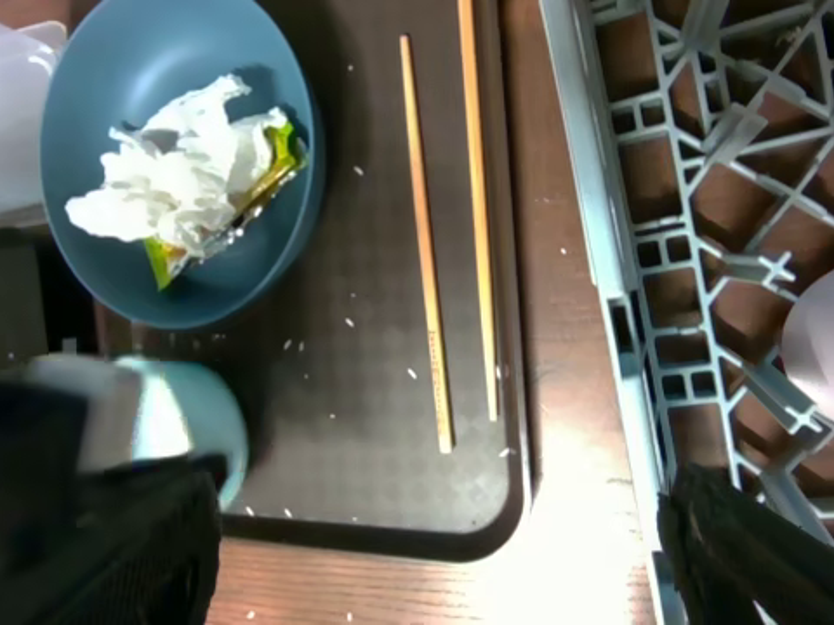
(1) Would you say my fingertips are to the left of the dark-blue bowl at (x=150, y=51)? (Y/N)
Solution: N
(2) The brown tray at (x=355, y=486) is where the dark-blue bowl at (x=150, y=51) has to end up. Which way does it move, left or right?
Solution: right
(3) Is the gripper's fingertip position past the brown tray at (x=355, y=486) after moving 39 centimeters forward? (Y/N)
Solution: Y
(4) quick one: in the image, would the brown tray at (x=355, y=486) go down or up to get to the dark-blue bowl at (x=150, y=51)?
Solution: up
